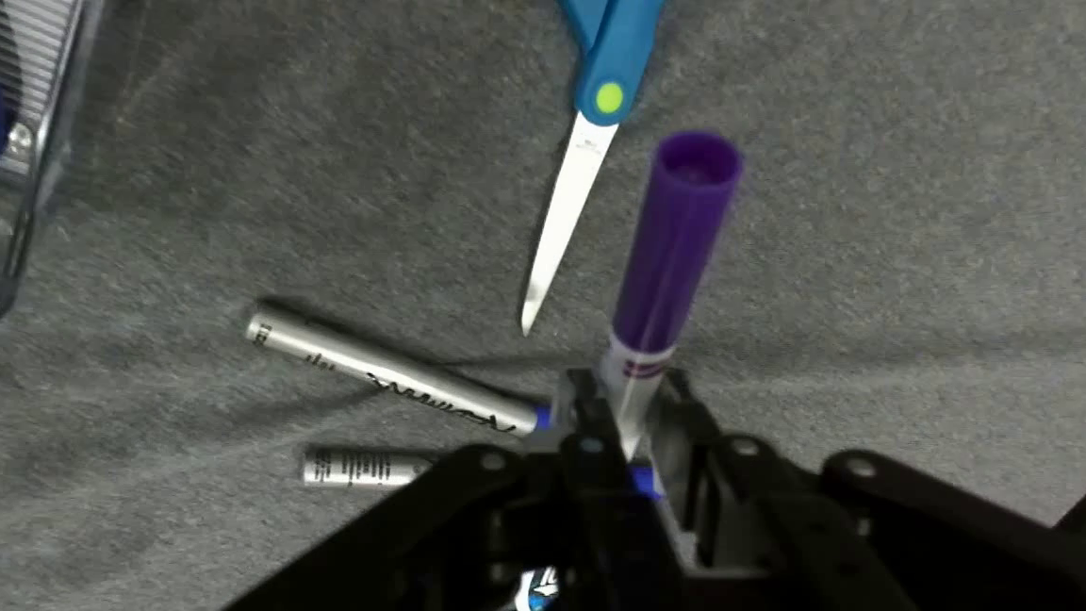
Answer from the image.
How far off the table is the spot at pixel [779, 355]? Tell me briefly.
Its height is 0 millimeters.
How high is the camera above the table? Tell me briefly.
The camera is at 241 millimeters.
